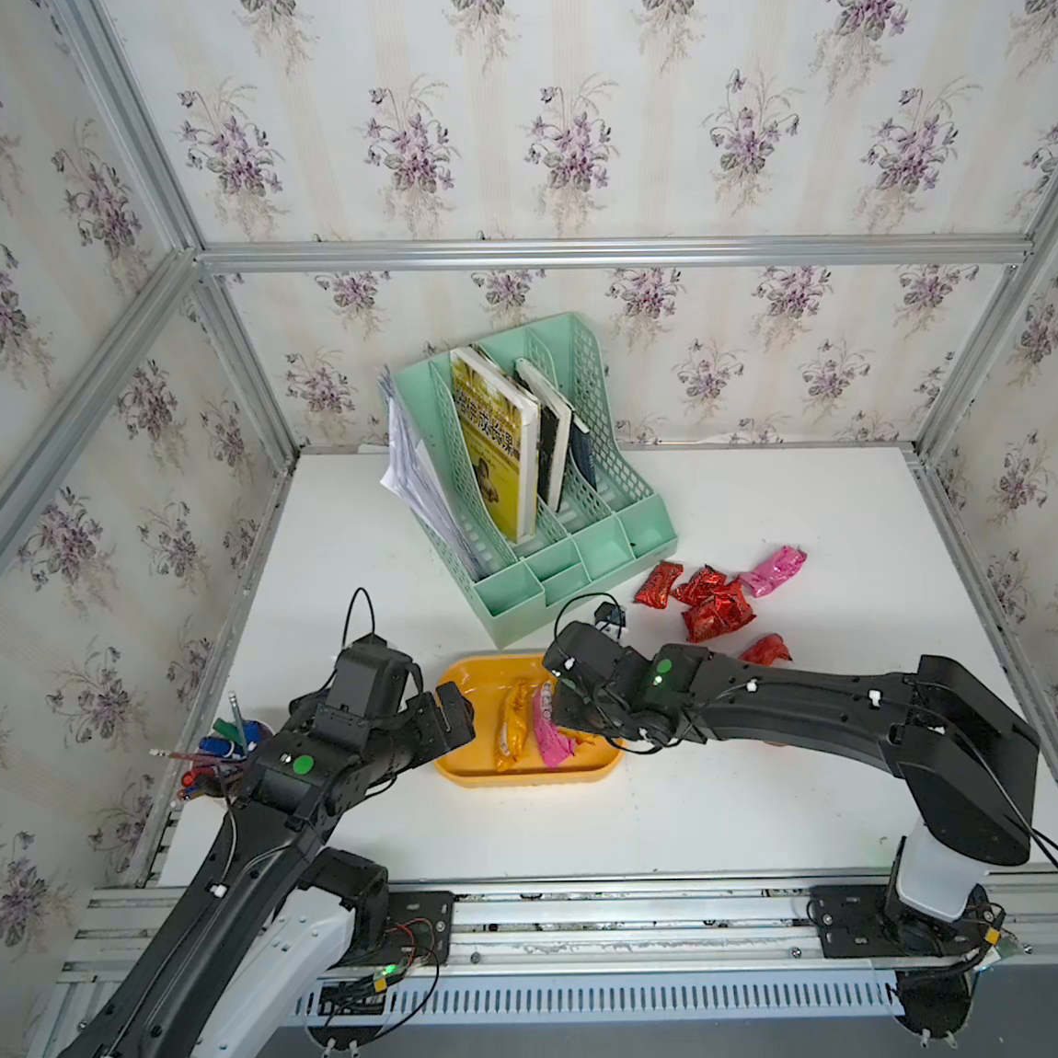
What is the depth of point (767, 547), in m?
1.095
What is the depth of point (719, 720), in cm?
56.3
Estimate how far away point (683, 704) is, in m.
0.573
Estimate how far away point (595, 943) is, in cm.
74.0
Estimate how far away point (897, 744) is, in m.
0.462
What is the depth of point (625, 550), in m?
1.041
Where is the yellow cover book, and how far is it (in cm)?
(501, 420), 94.6 cm
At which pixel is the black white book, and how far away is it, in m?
(554, 413), 0.982 m
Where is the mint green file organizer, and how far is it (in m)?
(522, 436), 0.931 m
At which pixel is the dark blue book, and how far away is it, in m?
(583, 456), 1.058 m
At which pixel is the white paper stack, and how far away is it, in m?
(407, 473), 0.796 m
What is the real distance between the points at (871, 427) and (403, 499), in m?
0.908
